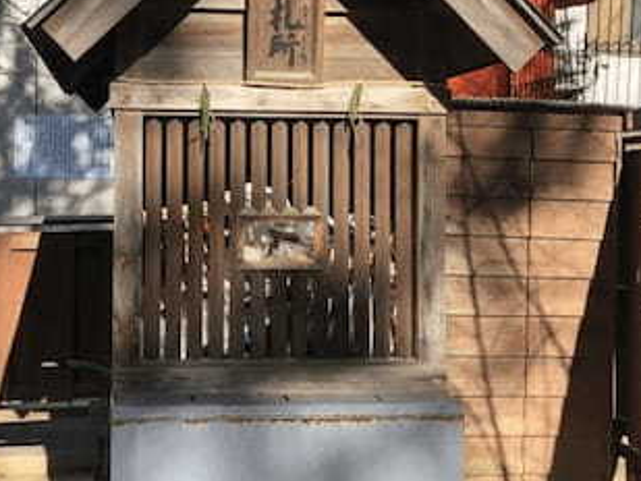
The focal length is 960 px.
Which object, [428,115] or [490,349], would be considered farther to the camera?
[490,349]

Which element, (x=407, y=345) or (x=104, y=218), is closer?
(x=407, y=345)

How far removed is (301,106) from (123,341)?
4.50 ft

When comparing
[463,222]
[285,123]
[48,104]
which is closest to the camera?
[285,123]

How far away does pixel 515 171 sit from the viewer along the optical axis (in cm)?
624

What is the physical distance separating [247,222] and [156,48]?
3.02 feet

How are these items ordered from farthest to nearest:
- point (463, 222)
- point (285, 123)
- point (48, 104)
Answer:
point (48, 104), point (463, 222), point (285, 123)

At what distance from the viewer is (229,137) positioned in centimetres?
453

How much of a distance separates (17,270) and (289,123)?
2.91 meters

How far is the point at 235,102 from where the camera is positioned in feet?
14.5

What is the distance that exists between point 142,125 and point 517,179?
2.77 meters

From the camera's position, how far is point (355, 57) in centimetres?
456

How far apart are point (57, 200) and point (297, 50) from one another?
1016 centimetres

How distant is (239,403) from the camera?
440 cm

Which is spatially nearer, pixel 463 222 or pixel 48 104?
pixel 463 222

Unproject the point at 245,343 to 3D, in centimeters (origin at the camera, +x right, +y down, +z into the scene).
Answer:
(-38, 51, 482)

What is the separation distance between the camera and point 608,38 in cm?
1550

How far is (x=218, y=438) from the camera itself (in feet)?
14.3

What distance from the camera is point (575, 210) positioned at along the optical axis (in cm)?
630

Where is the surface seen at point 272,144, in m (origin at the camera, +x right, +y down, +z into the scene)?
(-0.23, -0.46, 4.55)

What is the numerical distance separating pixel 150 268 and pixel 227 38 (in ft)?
3.75

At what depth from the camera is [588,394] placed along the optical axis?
6436 millimetres

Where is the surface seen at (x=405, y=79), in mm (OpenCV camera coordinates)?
(405, -771, 4609)
